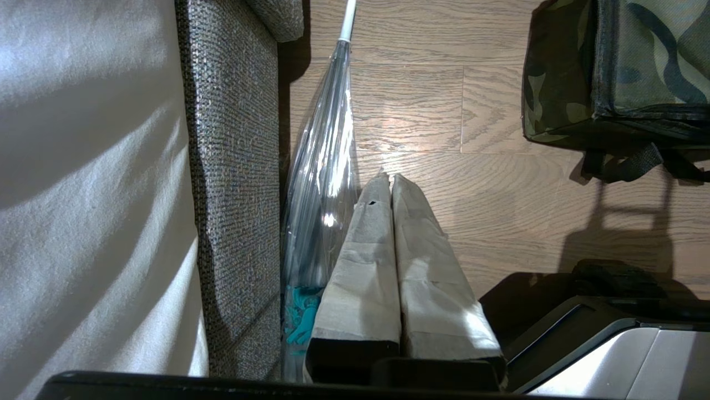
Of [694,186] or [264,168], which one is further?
[694,186]

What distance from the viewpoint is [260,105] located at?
0.36 meters

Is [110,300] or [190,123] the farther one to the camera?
[190,123]

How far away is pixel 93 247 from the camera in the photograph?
0.494 feet

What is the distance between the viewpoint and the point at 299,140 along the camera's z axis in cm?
53.4

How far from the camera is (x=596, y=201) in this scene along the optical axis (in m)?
0.56

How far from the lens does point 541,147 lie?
1.823ft

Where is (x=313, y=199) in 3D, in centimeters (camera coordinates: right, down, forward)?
(-5.8, -0.9, 51.0)

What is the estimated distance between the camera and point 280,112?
56.6 cm

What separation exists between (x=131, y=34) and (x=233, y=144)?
0.392 feet

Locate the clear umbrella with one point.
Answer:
(324, 166)

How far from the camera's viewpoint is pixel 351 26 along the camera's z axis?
527mm

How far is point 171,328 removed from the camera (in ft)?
0.68

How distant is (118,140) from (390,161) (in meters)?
0.44

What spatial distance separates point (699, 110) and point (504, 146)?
225mm

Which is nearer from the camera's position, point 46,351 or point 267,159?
point 46,351

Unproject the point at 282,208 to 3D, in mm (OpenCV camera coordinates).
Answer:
(-111, 4, 549)

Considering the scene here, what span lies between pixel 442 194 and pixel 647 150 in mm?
260
